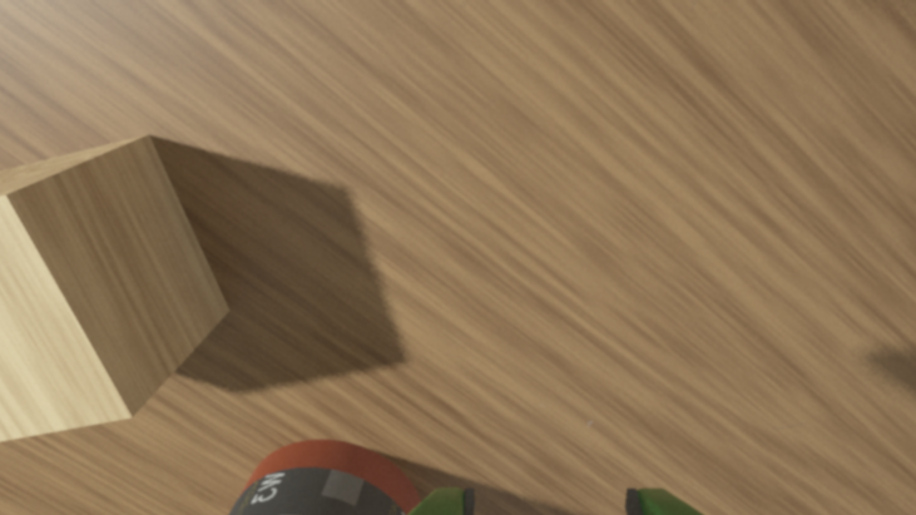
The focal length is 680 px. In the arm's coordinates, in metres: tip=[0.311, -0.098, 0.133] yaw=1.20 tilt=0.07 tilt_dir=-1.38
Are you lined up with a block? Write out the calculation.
Block: pixel (82, 291)
Where the gripper would land: (545, 255)
Offset right in the image: about -0.109 m
Offset up in the image: about 0.009 m (measured in the arm's xy plane; from this camera angle, the point appears below the landing spot)
Image right, in the arm's axes = (cos(yaw), sin(yaw)) = (cos(1.20), sin(1.20)) = (0.362, 0.932)
Image up, in the arm's axes = (-sin(yaw), cos(yaw)) = (-0.932, 0.362)
Move = offset right * image right + offset up * image up = -0.109 * (0.362, 0.932) + 0.009 * (-0.932, 0.362) = (-0.048, -0.098) m
New position = tip + move = (0.311, -0.098) + (-0.048, -0.098) = (0.263, -0.196) m
Length of the move = sqrt((-0.048)^2 + (-0.098)^2) = 0.109 m
Lined up (within 0.02 m)? 0.109 >= 0.02, so no
